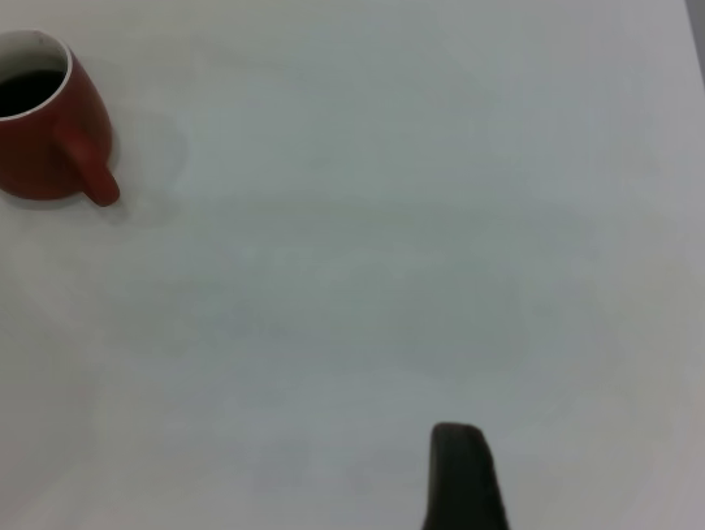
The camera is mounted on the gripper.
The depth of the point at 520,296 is 52.6 centimeters.
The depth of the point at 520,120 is 59.5 centimeters.
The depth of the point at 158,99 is 59.3 centimeters.
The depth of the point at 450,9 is 64.8 centimeters.
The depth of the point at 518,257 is 54.0 centimeters.
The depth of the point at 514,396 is 49.3 centimeters.
